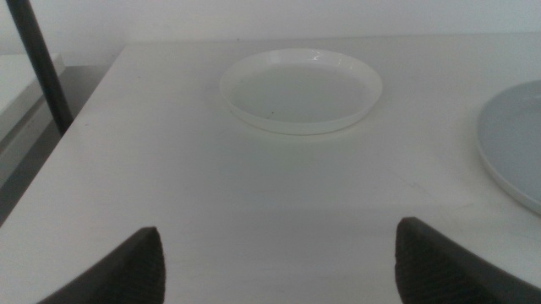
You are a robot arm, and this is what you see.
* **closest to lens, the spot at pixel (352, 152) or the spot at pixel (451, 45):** The spot at pixel (352, 152)
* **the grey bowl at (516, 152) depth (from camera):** 353 millimeters
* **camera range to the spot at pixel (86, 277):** 87 millimeters
